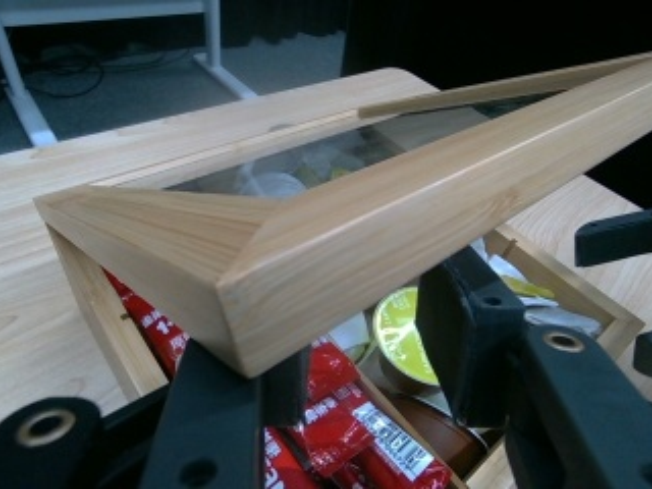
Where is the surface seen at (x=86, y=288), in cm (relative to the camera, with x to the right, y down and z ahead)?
(-11.0, 2.0, 20.1)

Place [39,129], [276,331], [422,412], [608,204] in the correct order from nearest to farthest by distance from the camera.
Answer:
[276,331]
[422,412]
[608,204]
[39,129]

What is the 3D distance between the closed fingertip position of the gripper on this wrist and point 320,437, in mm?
82

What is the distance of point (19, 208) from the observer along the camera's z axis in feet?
1.062

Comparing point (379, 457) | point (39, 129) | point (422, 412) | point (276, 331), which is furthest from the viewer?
point (39, 129)

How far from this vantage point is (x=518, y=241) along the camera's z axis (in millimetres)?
267

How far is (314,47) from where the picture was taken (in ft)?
7.580

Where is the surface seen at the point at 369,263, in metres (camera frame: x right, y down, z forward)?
(0.007, 0.003, 0.071)

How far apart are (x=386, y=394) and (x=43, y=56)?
2.170 metres

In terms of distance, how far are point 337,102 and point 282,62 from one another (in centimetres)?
178.8

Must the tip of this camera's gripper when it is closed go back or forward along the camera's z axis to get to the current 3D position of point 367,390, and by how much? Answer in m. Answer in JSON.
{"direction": "forward", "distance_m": 0.073}

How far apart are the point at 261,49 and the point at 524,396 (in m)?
2.372

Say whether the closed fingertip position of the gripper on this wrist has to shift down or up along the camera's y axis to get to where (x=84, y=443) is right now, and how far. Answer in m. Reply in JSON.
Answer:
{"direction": "down", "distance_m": 0.018}

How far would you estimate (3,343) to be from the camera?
0.820ft

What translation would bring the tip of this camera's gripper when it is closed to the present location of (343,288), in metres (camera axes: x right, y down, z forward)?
(-0.006, -0.001, -0.045)

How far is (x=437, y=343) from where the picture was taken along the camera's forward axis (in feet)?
0.299

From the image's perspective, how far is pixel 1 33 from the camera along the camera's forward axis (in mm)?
1392

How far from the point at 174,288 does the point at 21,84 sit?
6.096 ft

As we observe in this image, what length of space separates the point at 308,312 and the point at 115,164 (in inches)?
14.42

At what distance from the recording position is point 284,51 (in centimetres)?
221.2

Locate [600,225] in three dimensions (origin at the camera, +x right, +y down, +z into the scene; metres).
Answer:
(0.142, -0.010, 0.229)

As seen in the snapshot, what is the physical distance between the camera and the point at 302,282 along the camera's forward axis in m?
0.064

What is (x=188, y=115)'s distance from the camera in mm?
446

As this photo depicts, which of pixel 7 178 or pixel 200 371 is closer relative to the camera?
pixel 200 371

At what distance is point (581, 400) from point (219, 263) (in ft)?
0.171

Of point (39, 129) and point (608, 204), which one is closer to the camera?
point (608, 204)
